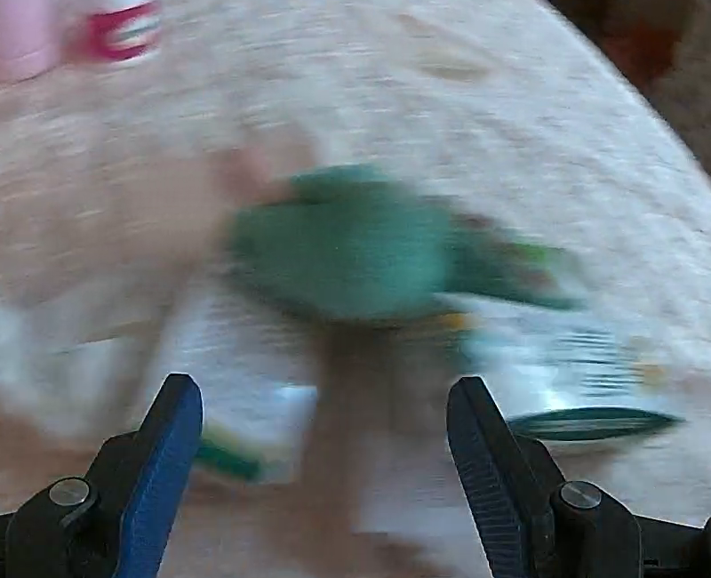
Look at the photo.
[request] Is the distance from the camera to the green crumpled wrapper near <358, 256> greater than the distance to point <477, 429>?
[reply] Yes
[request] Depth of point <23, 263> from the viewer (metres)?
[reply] 0.219 m
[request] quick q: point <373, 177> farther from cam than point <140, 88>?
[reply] No
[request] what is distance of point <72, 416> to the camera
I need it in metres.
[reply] 0.161 m
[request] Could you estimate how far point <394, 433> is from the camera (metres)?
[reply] 0.188 m
